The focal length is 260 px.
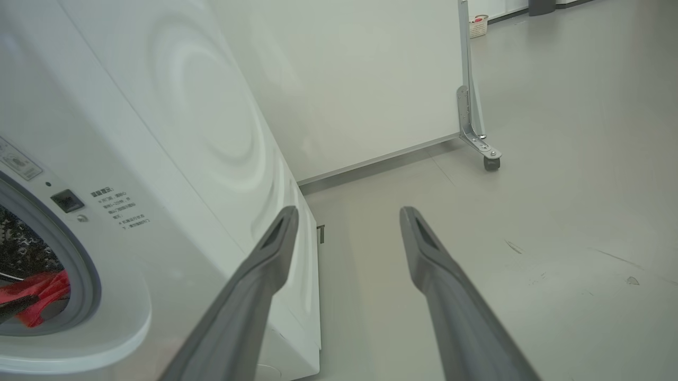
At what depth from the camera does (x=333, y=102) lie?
80.3 centimetres

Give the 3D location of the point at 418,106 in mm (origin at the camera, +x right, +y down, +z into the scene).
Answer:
(257, -336, 836)

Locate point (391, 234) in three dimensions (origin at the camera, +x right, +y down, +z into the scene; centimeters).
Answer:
(14.9, 6.9, 73.7)

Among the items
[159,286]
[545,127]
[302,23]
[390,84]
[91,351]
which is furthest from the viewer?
[545,127]

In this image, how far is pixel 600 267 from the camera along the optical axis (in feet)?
1.592

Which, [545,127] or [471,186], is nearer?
[471,186]

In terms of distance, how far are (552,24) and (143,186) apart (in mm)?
2969

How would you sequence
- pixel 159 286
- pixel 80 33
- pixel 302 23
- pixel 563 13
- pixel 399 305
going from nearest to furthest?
1. pixel 80 33
2. pixel 159 286
3. pixel 399 305
4. pixel 302 23
5. pixel 563 13

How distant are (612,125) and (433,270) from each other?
3.796 ft

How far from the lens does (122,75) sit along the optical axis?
235 millimetres

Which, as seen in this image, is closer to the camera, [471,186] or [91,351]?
[91,351]

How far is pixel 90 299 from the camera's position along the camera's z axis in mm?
318

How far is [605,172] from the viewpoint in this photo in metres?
0.662

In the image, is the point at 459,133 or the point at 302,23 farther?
the point at 459,133

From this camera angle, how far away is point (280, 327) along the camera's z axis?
38.4 cm

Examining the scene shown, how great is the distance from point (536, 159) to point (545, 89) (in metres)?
0.607

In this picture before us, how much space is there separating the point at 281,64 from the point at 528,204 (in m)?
0.770

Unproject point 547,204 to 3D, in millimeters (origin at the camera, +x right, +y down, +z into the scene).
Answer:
(529, -13, 644)

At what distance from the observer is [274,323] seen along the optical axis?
372 millimetres

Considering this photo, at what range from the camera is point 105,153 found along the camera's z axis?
0.207m

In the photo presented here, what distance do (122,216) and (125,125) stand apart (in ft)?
0.274

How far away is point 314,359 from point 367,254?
0.310 metres

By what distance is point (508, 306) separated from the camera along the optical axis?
1.608 feet
